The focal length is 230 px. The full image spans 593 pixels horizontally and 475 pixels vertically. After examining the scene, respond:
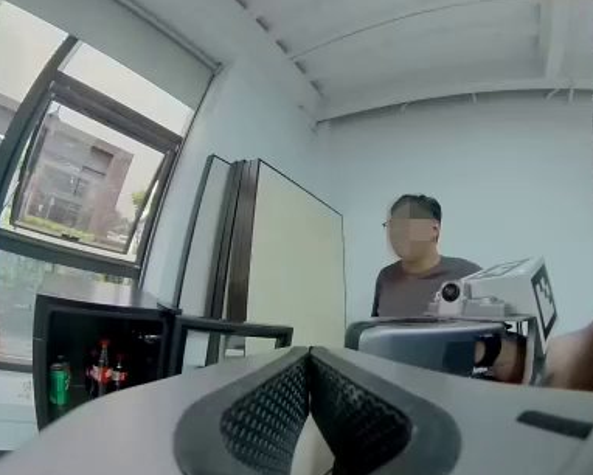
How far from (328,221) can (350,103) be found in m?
1.135

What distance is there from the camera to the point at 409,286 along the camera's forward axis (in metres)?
0.823

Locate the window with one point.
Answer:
(44, 185)

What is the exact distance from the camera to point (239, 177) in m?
1.245

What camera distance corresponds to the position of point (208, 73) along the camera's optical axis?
1468mm

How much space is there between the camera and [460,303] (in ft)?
0.557

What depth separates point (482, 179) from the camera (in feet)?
4.125

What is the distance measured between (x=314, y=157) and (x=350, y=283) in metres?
1.192

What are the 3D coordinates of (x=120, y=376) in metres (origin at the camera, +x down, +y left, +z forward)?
(0.478, 0.615, 0.636)

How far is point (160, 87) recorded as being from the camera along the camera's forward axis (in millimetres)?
1222

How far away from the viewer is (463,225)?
128.0cm

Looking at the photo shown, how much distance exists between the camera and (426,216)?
31.17 inches

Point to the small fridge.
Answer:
(112, 351)

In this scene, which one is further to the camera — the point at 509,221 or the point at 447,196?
the point at 447,196

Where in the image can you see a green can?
(59, 385)

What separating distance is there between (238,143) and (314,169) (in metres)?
0.821

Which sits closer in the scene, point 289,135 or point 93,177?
point 93,177

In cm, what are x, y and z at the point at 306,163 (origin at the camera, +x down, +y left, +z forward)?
(-65.2, -8.6, 201.0)

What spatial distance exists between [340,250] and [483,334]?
5.171 ft
